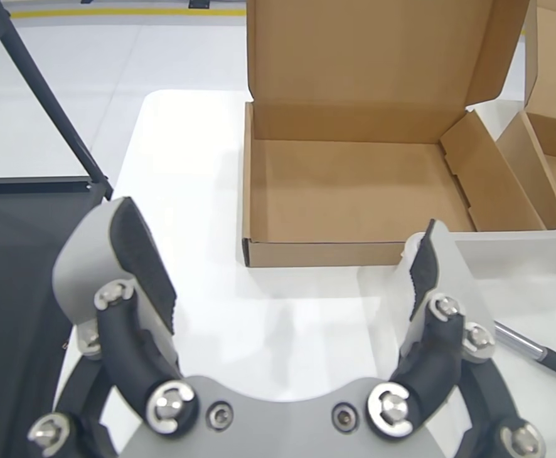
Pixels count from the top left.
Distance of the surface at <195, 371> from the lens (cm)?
I'd estimate 28.7 cm.

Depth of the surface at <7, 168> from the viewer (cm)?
Approximately 115.9 cm.

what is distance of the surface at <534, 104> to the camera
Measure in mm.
That's 420 mm.

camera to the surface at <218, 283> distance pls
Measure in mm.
Roughly 333 mm from the viewpoint.

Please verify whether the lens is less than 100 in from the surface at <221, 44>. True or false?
true

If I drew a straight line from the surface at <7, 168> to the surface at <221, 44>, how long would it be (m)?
Around 1.326 m.

